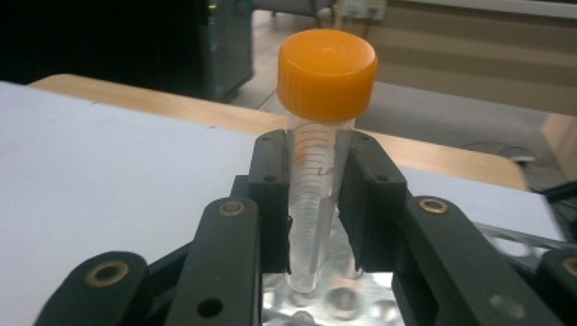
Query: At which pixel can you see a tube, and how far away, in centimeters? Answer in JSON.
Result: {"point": [317, 168], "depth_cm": 7.7}
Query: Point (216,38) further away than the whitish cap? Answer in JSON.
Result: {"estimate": null}
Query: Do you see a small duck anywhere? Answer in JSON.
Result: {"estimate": false}
